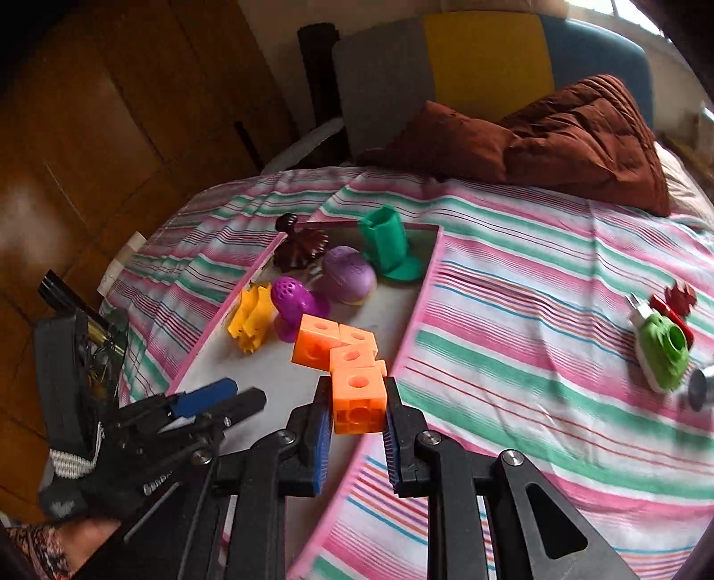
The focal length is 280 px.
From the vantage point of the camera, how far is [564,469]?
11.6 cm

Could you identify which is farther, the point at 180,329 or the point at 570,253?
the point at 180,329

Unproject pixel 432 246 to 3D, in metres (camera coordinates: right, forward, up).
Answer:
(0.070, 0.238, 0.060)

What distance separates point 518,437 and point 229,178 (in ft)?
4.301

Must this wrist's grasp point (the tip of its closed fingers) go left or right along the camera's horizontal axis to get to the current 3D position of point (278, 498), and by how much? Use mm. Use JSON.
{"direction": "left", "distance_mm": 21}

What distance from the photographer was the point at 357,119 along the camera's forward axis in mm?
842

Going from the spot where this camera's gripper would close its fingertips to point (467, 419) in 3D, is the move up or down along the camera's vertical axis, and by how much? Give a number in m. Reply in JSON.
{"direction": "down", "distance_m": 0.034}

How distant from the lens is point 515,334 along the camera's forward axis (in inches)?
7.34

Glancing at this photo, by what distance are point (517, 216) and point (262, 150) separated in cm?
128.7

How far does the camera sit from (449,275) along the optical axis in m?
0.235

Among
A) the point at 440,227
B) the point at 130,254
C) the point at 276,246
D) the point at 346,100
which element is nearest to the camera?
the point at 440,227

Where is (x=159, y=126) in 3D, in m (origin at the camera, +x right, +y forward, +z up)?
(-0.744, 0.657, 0.707)

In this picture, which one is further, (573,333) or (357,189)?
(357,189)

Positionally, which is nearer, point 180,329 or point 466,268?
point 466,268

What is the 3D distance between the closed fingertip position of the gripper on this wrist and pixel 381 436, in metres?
0.063

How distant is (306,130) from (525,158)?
4.480 ft

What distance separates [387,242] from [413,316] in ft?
0.248

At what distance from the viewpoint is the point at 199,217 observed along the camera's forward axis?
596mm

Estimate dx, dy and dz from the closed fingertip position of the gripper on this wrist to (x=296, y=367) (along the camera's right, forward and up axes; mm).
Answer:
(-50, 93, -10)

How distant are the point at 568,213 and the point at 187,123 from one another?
1.249 metres

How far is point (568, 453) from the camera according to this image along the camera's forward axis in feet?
0.399

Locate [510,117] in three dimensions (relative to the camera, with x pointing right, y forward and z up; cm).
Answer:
(34.6, 42.2, 43.3)

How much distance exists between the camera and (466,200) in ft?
0.962

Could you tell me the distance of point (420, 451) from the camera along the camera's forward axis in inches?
2.95

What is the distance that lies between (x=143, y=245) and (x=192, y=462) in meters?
0.961

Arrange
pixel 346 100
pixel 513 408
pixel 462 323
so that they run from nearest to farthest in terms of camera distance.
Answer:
pixel 513 408 → pixel 462 323 → pixel 346 100

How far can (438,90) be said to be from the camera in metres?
0.623
